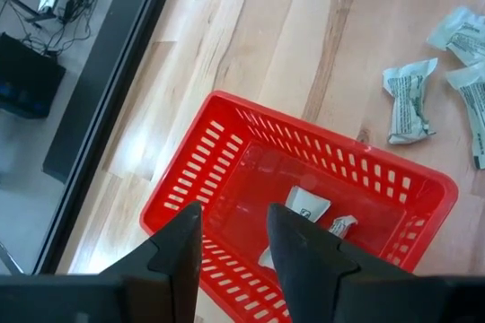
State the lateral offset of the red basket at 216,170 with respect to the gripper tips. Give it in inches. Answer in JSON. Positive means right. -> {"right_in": -0.2}
